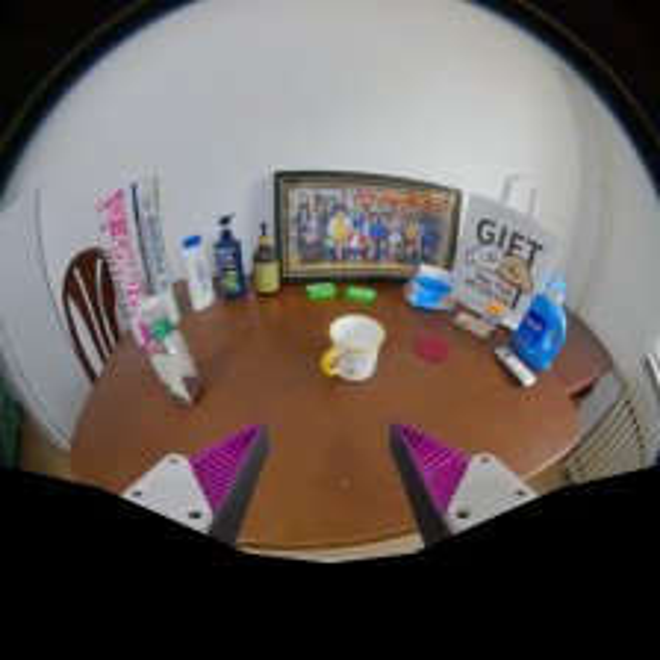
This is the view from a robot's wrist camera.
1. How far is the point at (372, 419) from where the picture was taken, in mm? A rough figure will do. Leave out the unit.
413
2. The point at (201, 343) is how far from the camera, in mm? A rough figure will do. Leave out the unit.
540
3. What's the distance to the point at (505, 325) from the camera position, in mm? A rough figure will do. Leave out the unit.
659
